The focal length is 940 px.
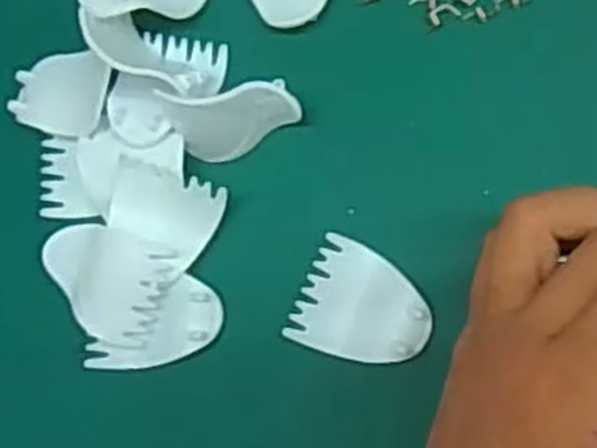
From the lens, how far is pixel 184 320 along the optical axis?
0.343 m

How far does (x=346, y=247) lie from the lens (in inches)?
12.95

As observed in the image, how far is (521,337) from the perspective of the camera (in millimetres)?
264

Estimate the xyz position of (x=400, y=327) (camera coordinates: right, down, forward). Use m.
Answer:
(0.035, 0.035, 0.321)

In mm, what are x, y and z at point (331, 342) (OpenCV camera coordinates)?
(12, 41, 328)

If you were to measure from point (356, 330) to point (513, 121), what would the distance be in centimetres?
9.2

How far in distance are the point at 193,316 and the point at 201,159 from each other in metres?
0.056

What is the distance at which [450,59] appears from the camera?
0.333 meters

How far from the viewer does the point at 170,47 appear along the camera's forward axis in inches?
14.04

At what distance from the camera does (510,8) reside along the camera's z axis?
0.329m

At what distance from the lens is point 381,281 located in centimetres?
32.4

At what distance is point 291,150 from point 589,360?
146 mm

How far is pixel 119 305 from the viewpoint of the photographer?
33.9 centimetres

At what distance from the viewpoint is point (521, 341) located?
0.262 metres

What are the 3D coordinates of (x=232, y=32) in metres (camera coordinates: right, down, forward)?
(-0.024, -0.072, 0.353)

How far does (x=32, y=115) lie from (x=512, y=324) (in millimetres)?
196
